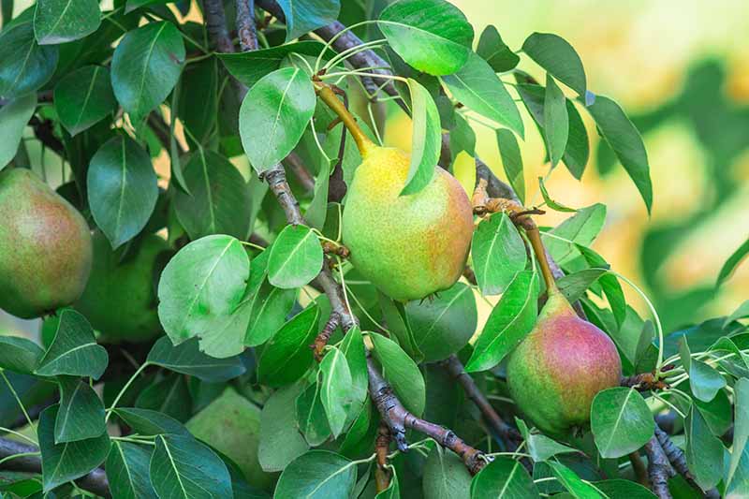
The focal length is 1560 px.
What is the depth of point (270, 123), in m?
0.79
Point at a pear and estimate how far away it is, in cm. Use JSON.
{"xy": [561, 367], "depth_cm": 81.6}
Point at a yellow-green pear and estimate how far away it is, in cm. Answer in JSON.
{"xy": [124, 290], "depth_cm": 108.7}
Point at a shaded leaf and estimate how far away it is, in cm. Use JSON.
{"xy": [422, 139], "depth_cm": 76.4}
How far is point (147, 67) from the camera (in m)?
0.93
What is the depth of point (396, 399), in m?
0.82
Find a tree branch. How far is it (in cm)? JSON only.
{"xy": [480, 401], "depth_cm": 99.9}
